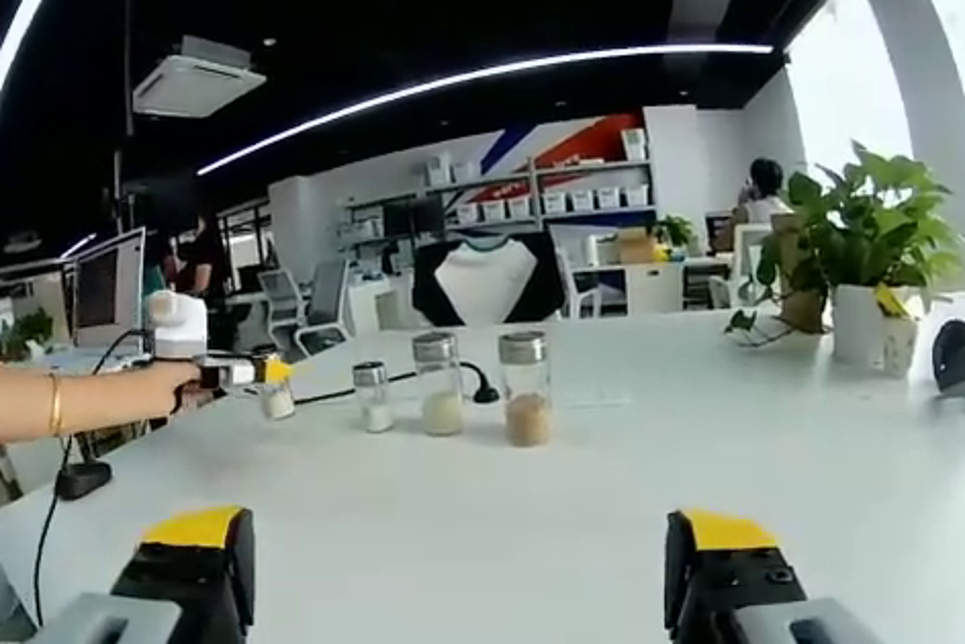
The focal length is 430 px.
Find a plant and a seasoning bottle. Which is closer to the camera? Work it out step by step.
Plant: pixel (675, 232), depth ≈ 283.3 cm
Seasoning bottle: pixel (526, 362), depth ≈ 44.5 cm
Comparison: 44.5 < 283.3
Answer: seasoning bottle
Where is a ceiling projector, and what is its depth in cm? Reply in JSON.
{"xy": [207, 76], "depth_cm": 232.6}
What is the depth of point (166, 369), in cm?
37.5
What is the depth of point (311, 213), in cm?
551.5
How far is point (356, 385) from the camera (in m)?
0.542
